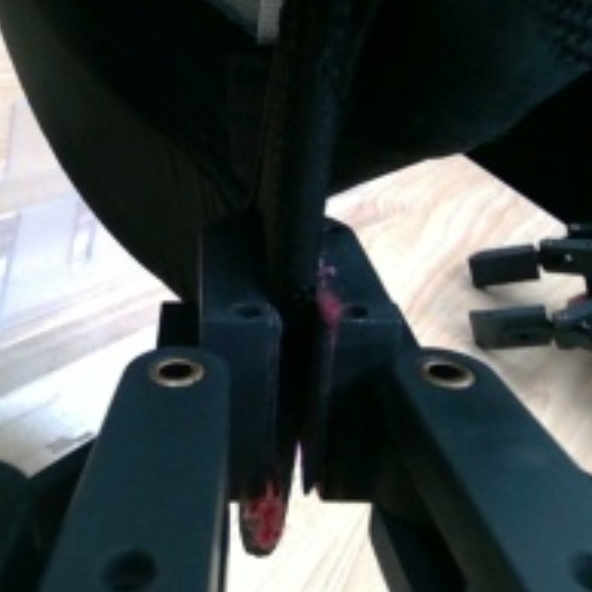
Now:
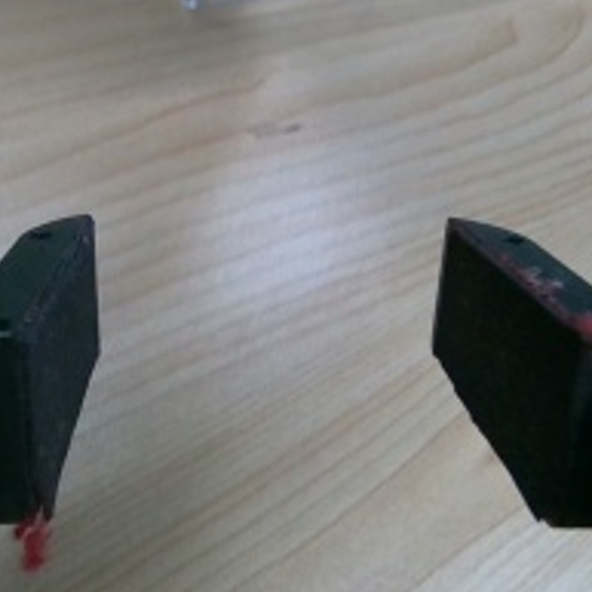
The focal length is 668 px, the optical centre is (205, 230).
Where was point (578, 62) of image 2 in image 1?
hidden
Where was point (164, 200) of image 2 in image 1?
out of view
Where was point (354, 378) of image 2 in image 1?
out of view
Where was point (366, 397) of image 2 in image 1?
out of view
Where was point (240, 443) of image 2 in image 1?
out of view
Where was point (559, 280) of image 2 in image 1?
on the gripper
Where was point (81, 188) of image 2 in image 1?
out of view
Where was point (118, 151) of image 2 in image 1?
out of view
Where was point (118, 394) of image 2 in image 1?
out of view
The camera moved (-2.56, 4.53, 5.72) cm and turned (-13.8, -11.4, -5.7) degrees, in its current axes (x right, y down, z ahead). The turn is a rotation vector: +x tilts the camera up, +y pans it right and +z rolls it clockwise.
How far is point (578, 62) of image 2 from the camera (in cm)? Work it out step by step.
Same point in image 1: hidden, so can't triangulate
Estimated depth ≈ 27.8 cm
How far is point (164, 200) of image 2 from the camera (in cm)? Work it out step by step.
Same point in image 1: out of view, so can't triangulate
Estimated depth ≈ 18.2 cm
